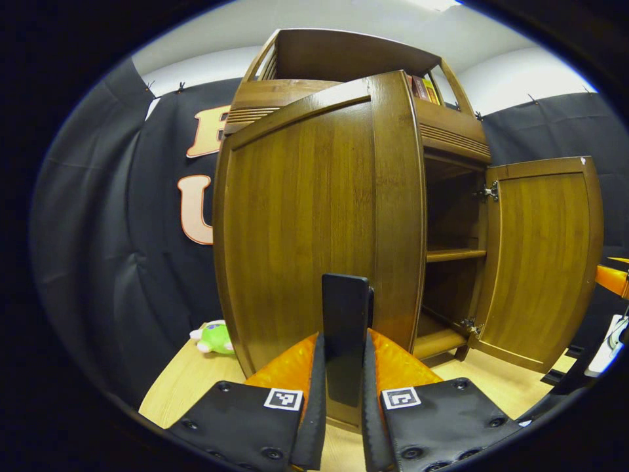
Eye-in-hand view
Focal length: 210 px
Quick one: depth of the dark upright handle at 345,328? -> 113 mm
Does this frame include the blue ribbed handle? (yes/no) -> no
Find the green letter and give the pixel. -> not in frame
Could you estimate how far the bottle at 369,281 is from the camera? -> no bottle in this image
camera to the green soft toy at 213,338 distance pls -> 511 mm
